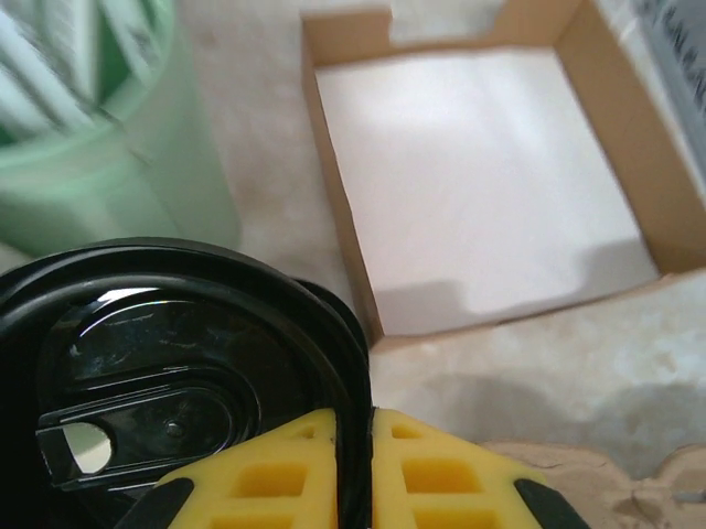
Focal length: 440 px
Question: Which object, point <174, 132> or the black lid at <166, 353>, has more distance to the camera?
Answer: point <174, 132>

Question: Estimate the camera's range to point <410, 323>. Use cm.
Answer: around 26.6 cm

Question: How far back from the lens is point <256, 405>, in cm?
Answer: around 9.6 cm

